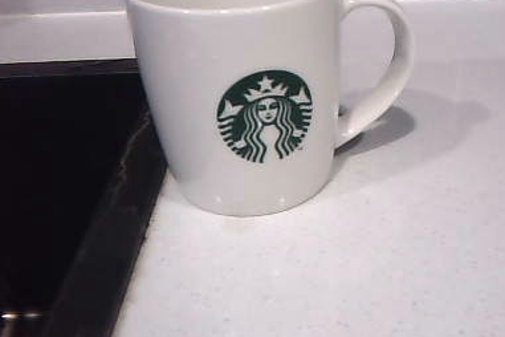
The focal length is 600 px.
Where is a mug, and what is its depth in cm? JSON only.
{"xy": [235, 31], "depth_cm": 20.9}
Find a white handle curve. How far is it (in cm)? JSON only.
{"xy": [379, 100], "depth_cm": 29.3}
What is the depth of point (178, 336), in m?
0.21
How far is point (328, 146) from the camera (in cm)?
26.7
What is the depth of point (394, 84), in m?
0.29
